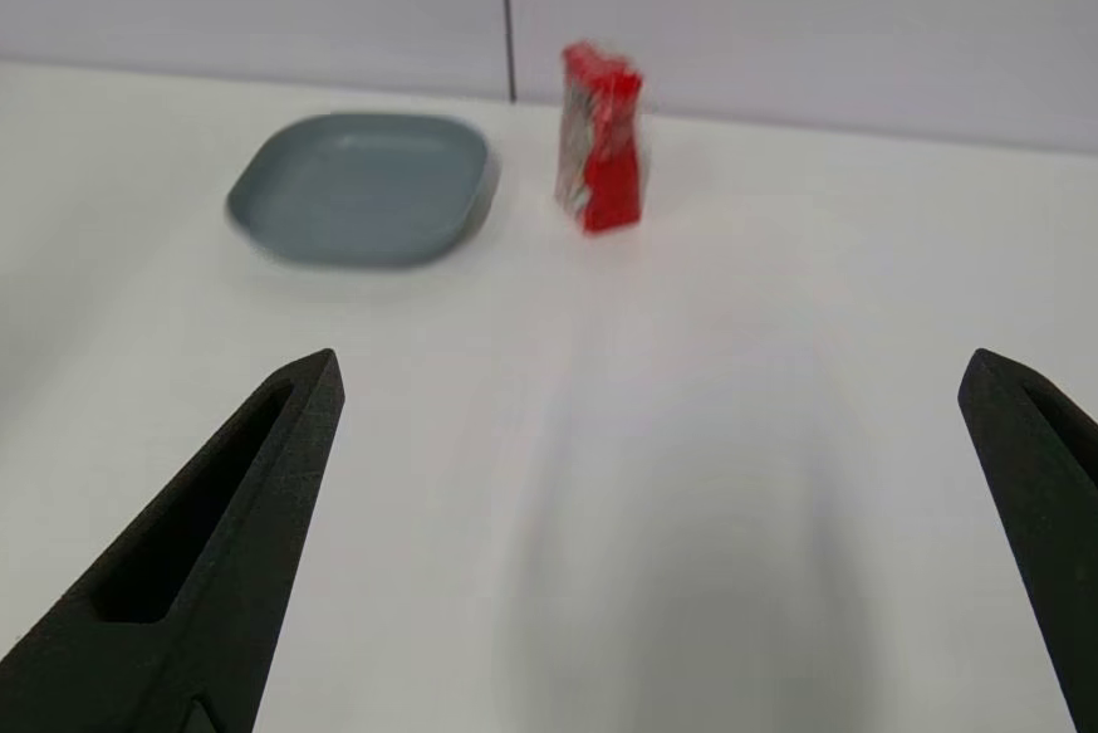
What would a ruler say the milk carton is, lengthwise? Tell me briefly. Taking its longest dimension, the milk carton measures about 9.3cm.
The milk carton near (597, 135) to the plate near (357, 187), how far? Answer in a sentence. The 3D distance between the milk carton and the plate comes to 16.3cm.
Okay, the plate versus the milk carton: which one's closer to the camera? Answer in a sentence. Of the plate and the milk carton, the shallower in depth is the milk carton.
